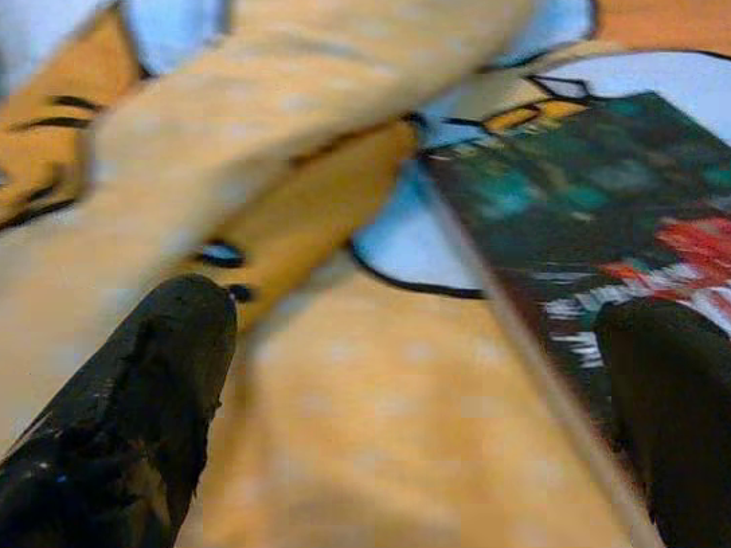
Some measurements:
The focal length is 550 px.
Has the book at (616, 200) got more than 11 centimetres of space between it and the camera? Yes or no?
Yes
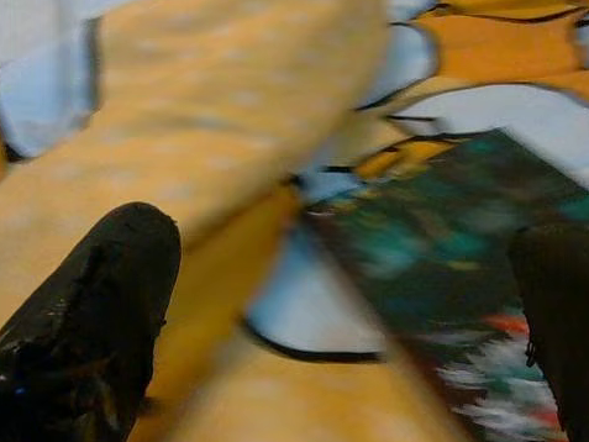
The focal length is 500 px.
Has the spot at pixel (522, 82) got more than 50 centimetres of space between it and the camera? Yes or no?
No
